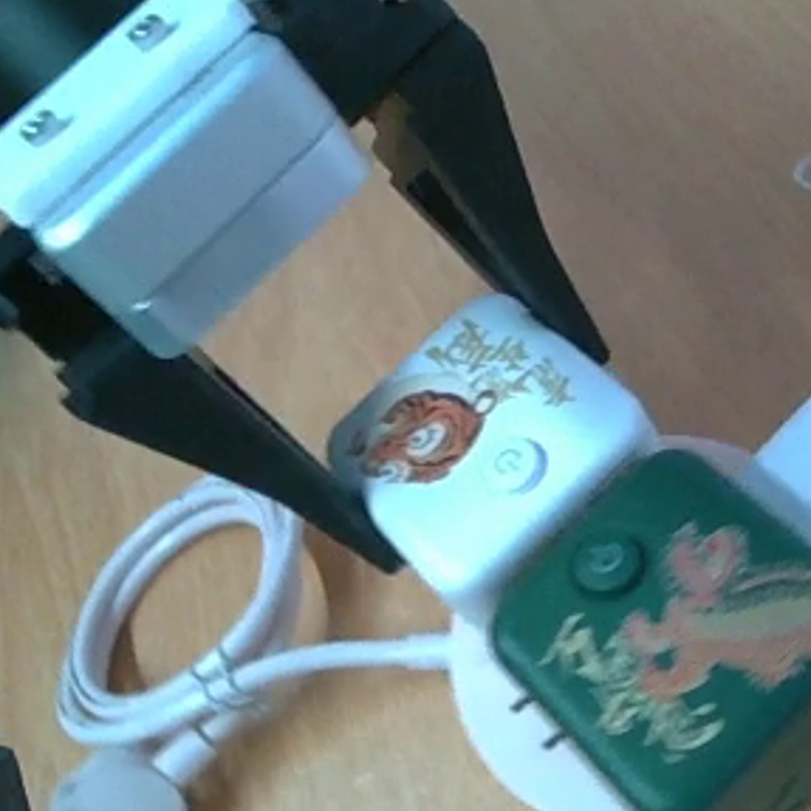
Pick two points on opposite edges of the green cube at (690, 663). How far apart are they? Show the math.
Physical size ≈ 5.3 cm
Endpoints: (593, 761), (807, 547)
Size in pixels = sqrt((807 - 593)^2 + (761 - 547)^2) = 303 px
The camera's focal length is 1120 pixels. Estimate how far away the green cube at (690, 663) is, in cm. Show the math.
Depth = focal length * physical size / size in pixels = 1120 * 5.3 / 303 = 19.6 cm
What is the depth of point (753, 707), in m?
0.187
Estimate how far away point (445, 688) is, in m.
0.311
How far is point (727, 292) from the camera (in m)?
0.343
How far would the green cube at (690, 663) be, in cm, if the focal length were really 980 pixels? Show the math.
Depth = focal length * physical size / size in pixels = 980 * 5.3 / 303 = 17.1 cm
